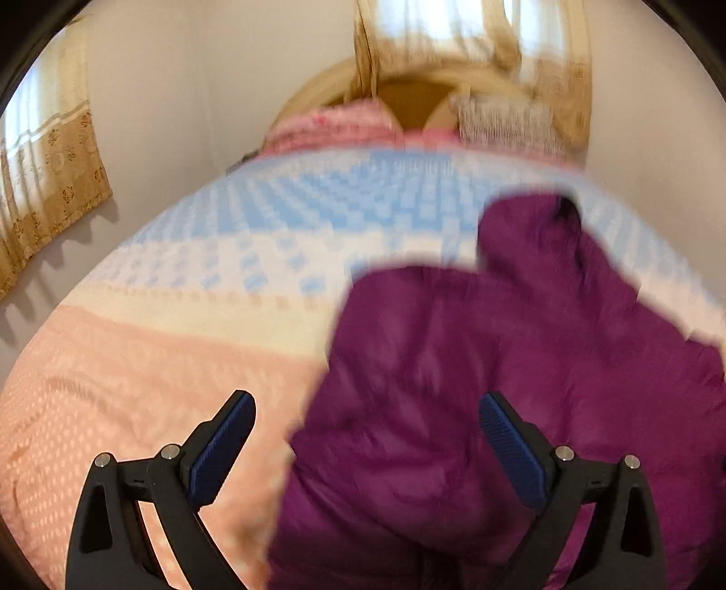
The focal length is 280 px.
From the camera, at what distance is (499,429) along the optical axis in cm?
8.6

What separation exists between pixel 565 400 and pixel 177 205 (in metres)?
0.966

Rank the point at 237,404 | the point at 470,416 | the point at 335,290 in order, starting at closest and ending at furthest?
the point at 237,404 → the point at 470,416 → the point at 335,290

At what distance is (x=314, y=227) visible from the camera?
41.1 cm

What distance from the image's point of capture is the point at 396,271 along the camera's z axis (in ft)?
0.827

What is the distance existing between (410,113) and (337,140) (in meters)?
0.570

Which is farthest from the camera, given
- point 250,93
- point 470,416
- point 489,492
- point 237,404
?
point 250,93

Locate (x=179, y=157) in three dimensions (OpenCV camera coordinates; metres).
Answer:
(-1.245, -1.036, 1.346)

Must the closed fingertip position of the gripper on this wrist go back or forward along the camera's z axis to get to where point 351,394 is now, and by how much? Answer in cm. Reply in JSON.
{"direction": "forward", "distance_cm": 3.2}

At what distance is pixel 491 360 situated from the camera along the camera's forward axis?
0.617ft

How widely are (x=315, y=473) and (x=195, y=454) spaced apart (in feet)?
0.284

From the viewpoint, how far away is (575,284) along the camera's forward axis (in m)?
0.254

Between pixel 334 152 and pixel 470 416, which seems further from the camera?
pixel 334 152

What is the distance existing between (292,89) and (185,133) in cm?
79.7

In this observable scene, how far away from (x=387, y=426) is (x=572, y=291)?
9.67 inches

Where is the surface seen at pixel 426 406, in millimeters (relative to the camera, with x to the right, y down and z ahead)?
(37, 58, 162)

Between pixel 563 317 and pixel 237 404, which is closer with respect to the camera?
pixel 237 404

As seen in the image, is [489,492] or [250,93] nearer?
[489,492]

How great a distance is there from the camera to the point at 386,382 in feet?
0.549

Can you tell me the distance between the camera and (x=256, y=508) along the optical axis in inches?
5.35

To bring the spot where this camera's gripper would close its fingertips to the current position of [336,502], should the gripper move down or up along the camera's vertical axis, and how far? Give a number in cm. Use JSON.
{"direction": "down", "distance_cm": 6.4}

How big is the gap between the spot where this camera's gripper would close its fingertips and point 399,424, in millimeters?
43

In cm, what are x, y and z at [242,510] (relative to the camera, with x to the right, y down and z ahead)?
(-7.9, 12.7, 13.4)

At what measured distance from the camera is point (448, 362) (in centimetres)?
18.6

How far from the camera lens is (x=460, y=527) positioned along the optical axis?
0.347 feet

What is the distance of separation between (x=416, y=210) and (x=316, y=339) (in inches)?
12.18

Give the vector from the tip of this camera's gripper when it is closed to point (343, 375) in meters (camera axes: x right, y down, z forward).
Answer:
(-0.014, 0.004, 0.038)
